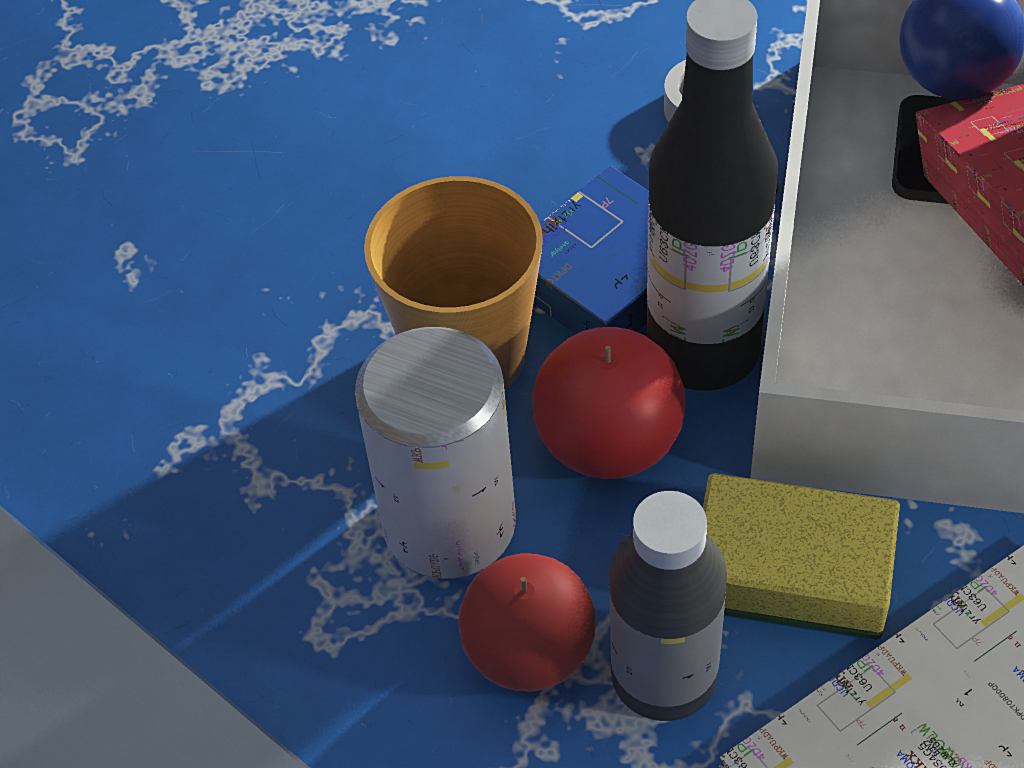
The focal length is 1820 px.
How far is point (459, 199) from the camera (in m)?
0.922
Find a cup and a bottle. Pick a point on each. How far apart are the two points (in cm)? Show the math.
Cup: pixel (459, 262), depth ≈ 95.2 cm
Bottle: pixel (667, 609), depth ≈ 75.6 cm
Gap in the image plane ≈ 18.3 cm
Depth gap = 95.2 - 75.6 = 19.6 cm
Total distance = √(gap in the image plane² + depth gap²) = √(18.3² + 19.6²) = 26.8 cm
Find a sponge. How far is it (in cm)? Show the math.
Location: (804, 554)
Edge pixels: (786, 624), (806, 487)
Size in the image = √((806 - 786)² + (624 - 487)²) = 138 px
Real size ≈ 6.5 cm
Depth = focal length · real size / size in the image = 1820 · 6.5 / 138 = 85.7 cm
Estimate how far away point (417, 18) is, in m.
1.120
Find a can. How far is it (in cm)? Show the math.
Location: (438, 450)
Edge pixels: (370, 466), (508, 438)
Size in the image = √((508 - 370)² + (466 - 438)²) = 141 px
Real size ≈ 6.4 cm
Depth = focal length · real size / size in the image = 1820 · 6.4 / 141 = 82.6 cm
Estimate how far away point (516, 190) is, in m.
1.032
